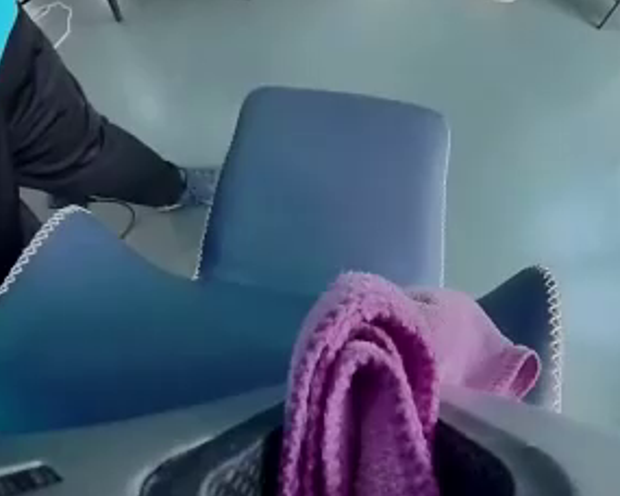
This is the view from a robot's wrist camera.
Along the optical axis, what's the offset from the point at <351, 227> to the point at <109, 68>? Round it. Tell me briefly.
26in more distance.
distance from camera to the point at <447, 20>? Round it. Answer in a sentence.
Its depth is about 43in.
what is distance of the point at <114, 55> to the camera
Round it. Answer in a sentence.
The camera is 47in from the point at <114, 55>.
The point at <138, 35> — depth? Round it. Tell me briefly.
Close to 47in.
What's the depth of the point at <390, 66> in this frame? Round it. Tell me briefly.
Estimated at 42in.
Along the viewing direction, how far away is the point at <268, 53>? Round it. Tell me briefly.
44in.
